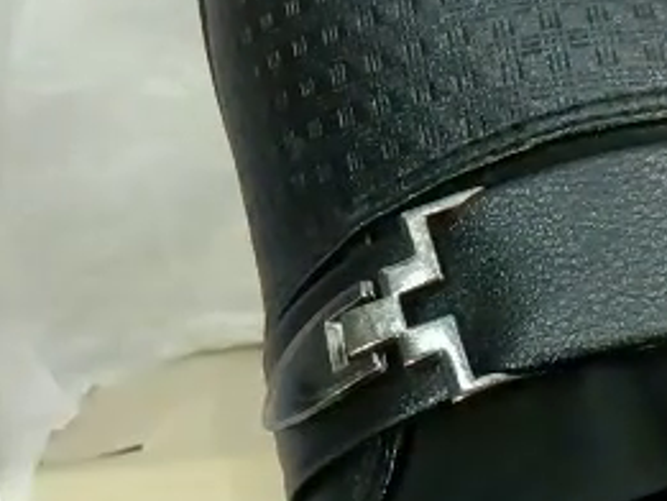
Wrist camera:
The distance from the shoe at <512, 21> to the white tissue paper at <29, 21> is 27.1 centimeters.
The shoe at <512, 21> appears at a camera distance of 10.4 centimeters.
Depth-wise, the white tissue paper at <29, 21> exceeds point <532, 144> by 23.1 centimeters.
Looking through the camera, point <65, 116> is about 34.2 centimeters away.
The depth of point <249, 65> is 13.1 centimeters.
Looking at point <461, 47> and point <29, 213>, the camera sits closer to point <461, 47>.
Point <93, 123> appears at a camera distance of 34.5 centimeters.
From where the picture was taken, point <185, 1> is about 33.6 centimeters away.
